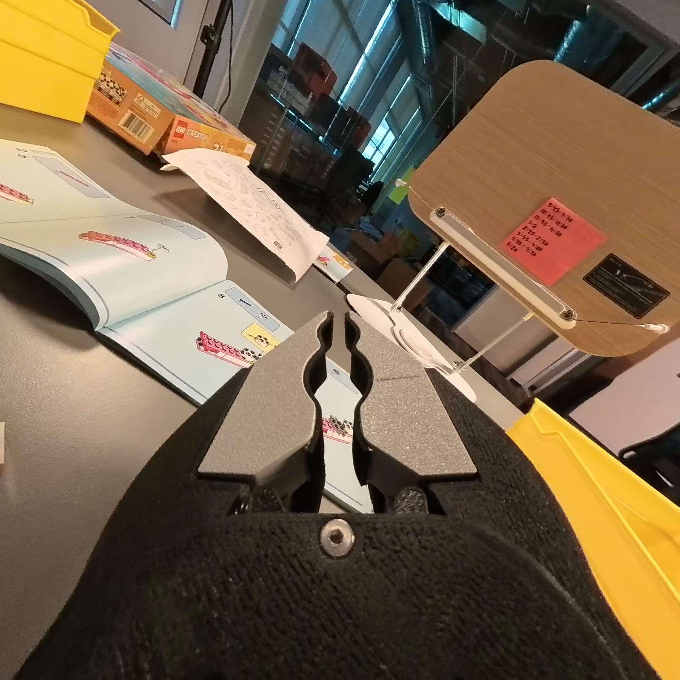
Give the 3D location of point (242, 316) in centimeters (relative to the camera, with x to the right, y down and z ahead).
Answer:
(-8.3, -2.0, 24.2)

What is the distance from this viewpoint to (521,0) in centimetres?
252.9

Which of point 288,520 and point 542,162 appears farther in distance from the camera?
point 542,162

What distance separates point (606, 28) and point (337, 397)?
13.561ft

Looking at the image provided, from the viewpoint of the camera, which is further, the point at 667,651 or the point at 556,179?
the point at 556,179

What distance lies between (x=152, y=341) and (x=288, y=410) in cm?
13.6

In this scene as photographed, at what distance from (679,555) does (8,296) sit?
20.23 inches

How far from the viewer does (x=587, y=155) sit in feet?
1.091

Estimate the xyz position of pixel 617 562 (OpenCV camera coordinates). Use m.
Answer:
(0.127, 0.102, 0.131)

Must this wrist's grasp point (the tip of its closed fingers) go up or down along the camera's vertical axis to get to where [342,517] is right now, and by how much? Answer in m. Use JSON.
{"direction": "down", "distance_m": 0.046}

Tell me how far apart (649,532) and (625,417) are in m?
4.410

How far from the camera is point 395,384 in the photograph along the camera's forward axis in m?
0.089

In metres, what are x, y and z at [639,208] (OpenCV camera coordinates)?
(0.331, -0.145, 0.315)

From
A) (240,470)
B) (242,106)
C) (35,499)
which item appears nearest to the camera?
(240,470)

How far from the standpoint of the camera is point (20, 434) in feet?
0.363

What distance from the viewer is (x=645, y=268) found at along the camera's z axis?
310mm

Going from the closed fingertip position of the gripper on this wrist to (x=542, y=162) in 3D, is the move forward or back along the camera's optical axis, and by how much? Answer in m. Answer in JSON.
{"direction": "forward", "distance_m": 0.194}

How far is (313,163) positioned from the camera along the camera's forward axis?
4.142 m

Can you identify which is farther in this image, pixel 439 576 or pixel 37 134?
pixel 37 134

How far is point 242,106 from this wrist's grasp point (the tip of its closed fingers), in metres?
3.892

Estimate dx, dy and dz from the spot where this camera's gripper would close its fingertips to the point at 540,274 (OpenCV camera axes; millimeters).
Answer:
(240, -65, 187)

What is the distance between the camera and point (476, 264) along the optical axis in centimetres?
36.3

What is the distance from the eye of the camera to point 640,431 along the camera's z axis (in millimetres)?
3298

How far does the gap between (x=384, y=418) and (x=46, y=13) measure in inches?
16.34

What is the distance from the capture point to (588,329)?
321 millimetres

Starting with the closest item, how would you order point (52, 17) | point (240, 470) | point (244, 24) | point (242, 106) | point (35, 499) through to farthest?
point (240, 470) < point (35, 499) < point (52, 17) < point (244, 24) < point (242, 106)

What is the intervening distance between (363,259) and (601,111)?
282.6cm
